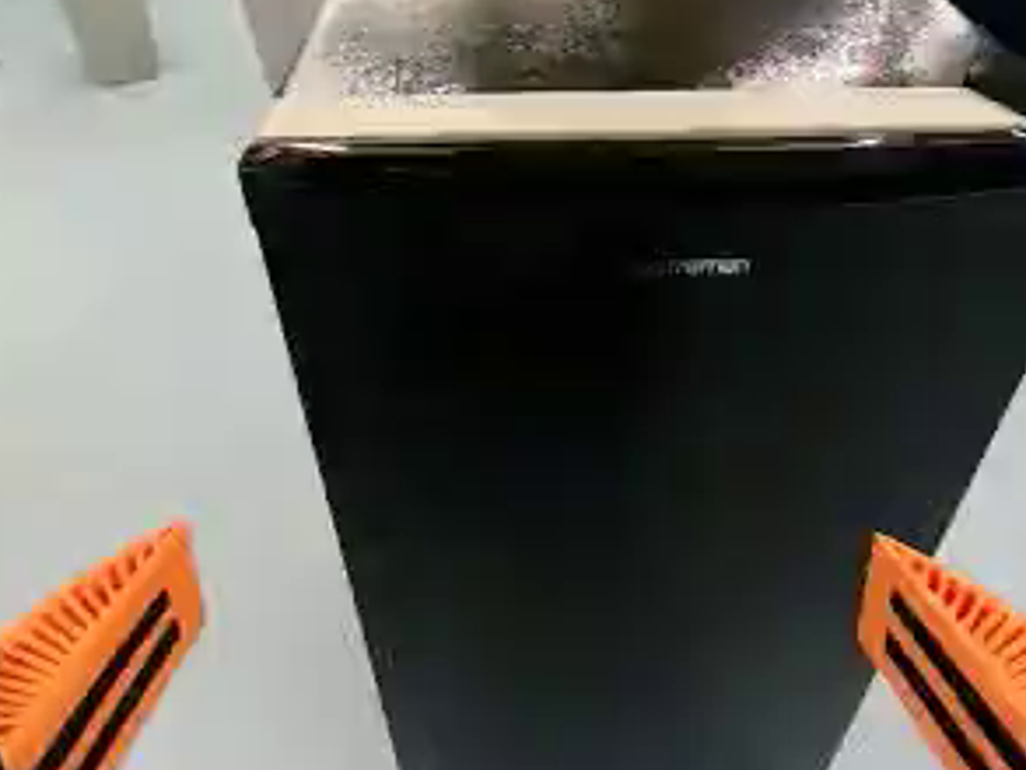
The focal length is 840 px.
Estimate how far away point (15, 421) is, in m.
1.384
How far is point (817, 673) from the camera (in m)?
0.748
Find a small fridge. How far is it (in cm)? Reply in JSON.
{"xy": [674, 246], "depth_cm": 44.8}
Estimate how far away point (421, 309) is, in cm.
47.3
